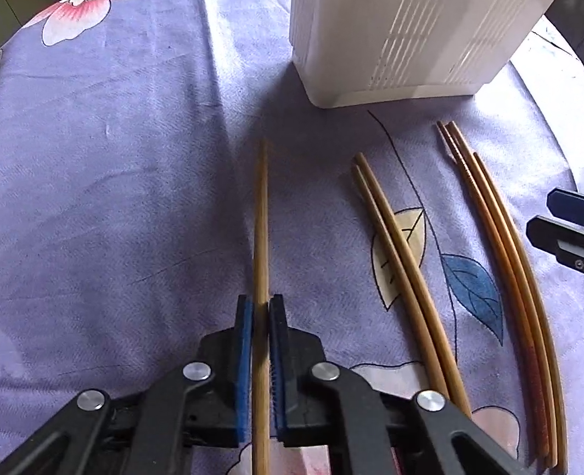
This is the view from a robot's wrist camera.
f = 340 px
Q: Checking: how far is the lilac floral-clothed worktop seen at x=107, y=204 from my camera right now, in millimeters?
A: around 158 millimetres
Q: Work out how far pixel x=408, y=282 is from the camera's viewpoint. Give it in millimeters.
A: around 158 millimetres
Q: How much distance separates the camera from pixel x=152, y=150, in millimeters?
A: around 168 millimetres
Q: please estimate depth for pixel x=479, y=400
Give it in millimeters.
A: around 148 millimetres
